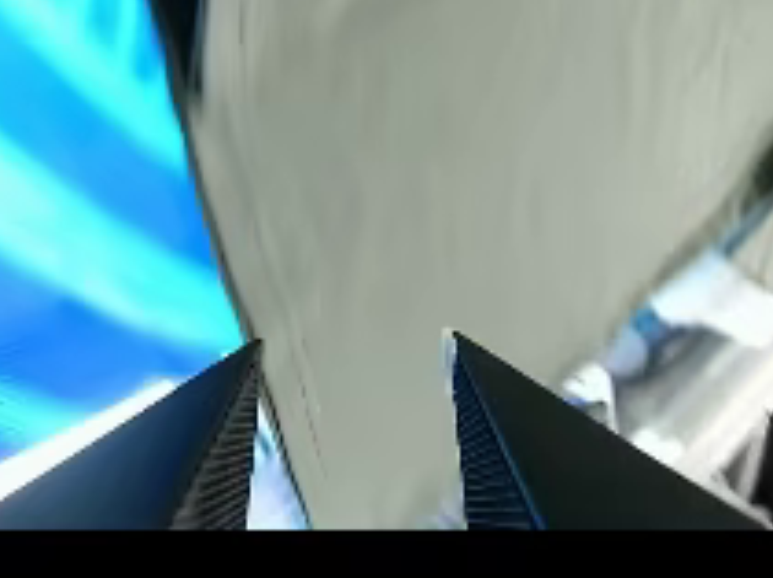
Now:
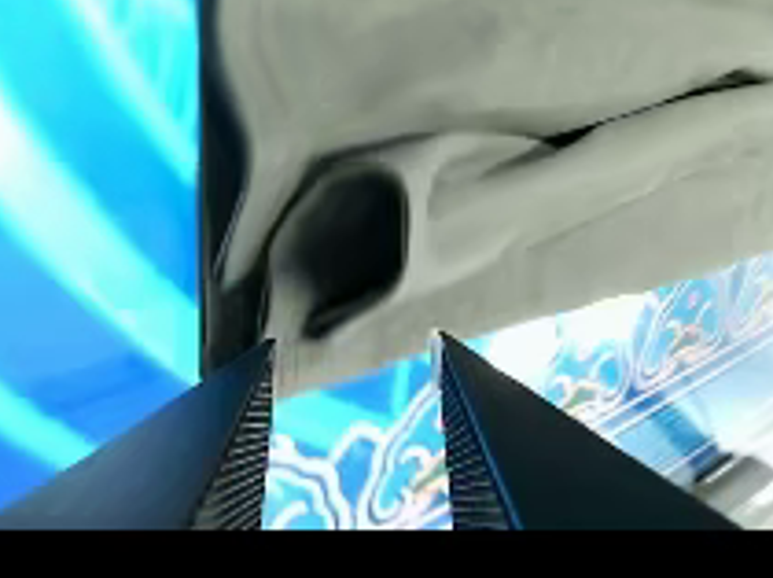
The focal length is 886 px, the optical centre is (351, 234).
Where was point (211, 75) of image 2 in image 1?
moved
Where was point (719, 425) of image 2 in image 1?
[671, 305]
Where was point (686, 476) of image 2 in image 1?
[642, 360]
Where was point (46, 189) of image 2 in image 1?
out of view
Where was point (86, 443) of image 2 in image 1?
out of view
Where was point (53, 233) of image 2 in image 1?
out of view
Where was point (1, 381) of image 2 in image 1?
out of view
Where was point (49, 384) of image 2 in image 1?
out of view
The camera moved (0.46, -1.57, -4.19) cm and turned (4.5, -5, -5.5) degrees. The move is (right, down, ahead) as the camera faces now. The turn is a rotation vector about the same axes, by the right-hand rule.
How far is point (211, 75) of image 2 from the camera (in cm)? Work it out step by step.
Same point in image 1: it moved, so can't triangulate
Estimated depth ~ 25.7 cm
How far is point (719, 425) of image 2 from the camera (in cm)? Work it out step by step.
Same point in image 1: (671, 305)
Lens distortion: small
Corrected for the turn = (671, 305) rotated by (-4.5, 5, 5.5) degrees = (753, 415)
Disparity in x = 753 - 719 = 34 px
Pixels from centre = 753 - 351 = 402 px
Depth = (focal length * move right - pixels from centre * move ahead) / disparity = (886 * 0.46 - 402 * (-4.19)) / 34 = (407.56 - (-1684.38)) / 34 = 2091.94 / 34 = 61.5 cm
